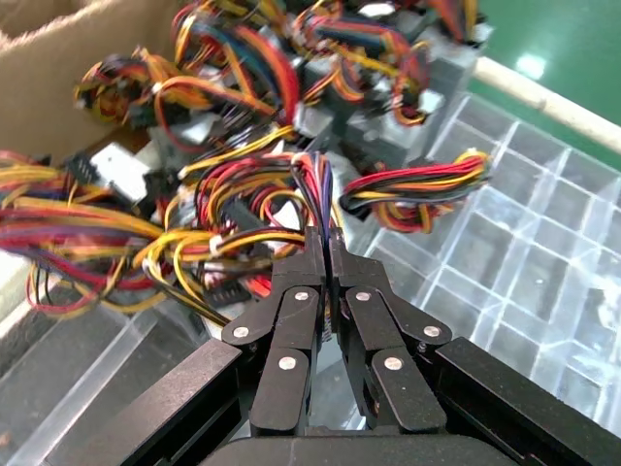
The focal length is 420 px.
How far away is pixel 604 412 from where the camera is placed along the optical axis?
0.434 meters

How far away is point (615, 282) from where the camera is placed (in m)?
0.508

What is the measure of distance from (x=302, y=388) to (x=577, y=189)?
0.605 meters

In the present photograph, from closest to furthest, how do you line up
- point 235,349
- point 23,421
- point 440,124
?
point 235,349
point 23,421
point 440,124

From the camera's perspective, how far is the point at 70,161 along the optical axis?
0.958ft

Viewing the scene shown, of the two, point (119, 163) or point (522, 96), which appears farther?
point (522, 96)

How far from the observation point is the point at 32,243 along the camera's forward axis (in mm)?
254

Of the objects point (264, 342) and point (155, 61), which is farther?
point (155, 61)

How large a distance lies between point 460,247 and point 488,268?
4.0cm

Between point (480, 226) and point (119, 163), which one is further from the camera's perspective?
point (480, 226)

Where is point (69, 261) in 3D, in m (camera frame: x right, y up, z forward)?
(-0.155, -0.018, 0.265)

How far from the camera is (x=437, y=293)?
0.472 m

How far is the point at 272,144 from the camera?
1.099 feet

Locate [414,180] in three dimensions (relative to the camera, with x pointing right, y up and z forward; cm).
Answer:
(7.5, 3.8, 31.1)

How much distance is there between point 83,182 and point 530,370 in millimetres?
457

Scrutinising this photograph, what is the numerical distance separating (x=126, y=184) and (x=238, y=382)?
0.275 meters

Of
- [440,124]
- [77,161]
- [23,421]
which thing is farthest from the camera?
[440,124]

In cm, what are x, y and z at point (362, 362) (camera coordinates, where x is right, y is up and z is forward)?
(1.2, -3.0, 9.7)

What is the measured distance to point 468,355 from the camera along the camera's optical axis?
94mm

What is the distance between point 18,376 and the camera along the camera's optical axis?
0.394 metres

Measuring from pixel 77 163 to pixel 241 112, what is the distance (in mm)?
124

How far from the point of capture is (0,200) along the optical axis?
260 millimetres

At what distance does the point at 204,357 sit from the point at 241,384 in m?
0.011
